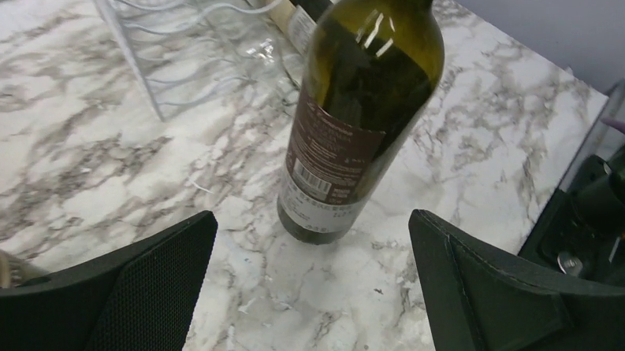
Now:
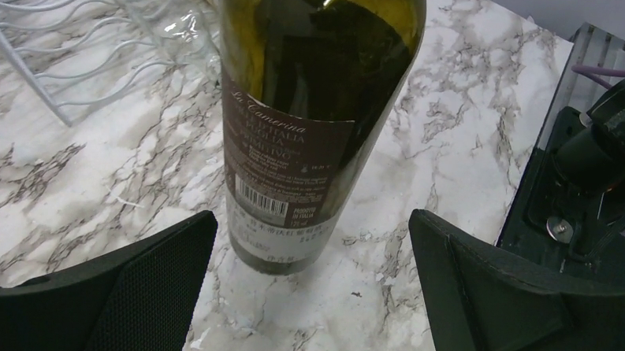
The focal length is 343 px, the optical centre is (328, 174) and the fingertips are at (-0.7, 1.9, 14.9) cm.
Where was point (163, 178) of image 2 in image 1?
[230, 172]
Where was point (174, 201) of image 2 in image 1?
[237, 192]
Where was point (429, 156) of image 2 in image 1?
[457, 183]
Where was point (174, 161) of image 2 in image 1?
[240, 159]
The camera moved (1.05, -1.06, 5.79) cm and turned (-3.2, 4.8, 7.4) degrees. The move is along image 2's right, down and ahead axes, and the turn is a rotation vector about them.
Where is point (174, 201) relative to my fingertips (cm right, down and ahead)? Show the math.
Match in image 1: (237, 192)
Lens distortion: small
Corrected for the turn = (237, 192) rotated by (3.2, -4.8, -7.4) degrees = (208, 187)
Parallax in x = 208 - 174 = 34 px
Pixels from centre = 208 - 328 = -120 px
Depth = (focal length × move right - pixels from centre × move ahead) / parallax = (343 × 1.05 - (-120) × 5.79) / 34 = (360.15 - (-694.8)) / 34 = 1054.95 / 34 = 31.0 cm
Right of the camera = (x - centre x) × depth / focal length = (174 - 328) × 31.0 / 343 = -13.9 cm
Down from the camera = (y - centre y) × depth / focal length = (201 - 174) × 31.0 / 343 = 2.4 cm
Offset = (right, down, depth) - fingertips = (-13.9, 2.4, 31.0) - (-0.7, 1.9, 14.9) = (-13.2, 0.5, 16.1) cm
If I closed now, would that point be between the fingertips? no
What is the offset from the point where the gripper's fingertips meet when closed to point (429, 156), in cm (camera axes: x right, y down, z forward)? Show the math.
Match in image 1: (457, 183)
Lens distortion: small
Corrected for the turn = (457, 183) rotated by (3.2, -4.8, -7.4) degrees = (424, 149)
Parallax in y = 149 - 156 = -7 px, too small to triangulate
Depth by eye ≈ 37.6 cm
Right of the camera ≈ 11.2 cm
Down from the camera ≈ -2.1 cm
Offset = (right, down, depth) - fingertips = (11.2, -2.1, 37.6) - (-0.7, 1.9, 14.9) = (11.9, -4.0, 22.7) cm
If I closed now, would that point be between the fingertips? no
